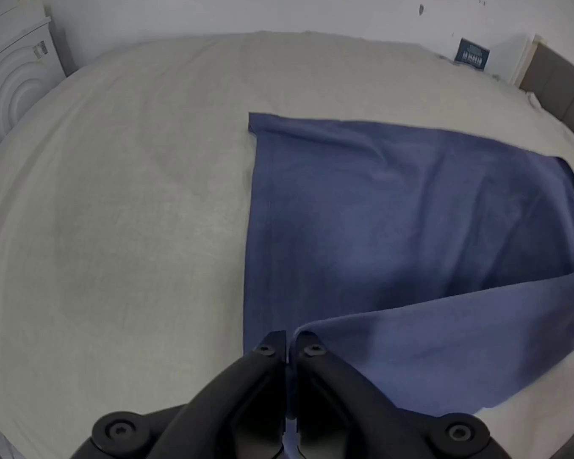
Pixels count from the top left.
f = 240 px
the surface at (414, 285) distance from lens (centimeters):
17.9
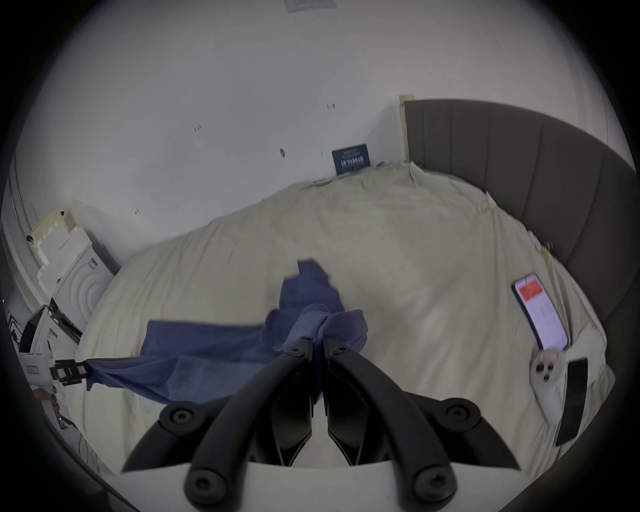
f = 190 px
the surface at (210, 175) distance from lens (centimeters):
78.2
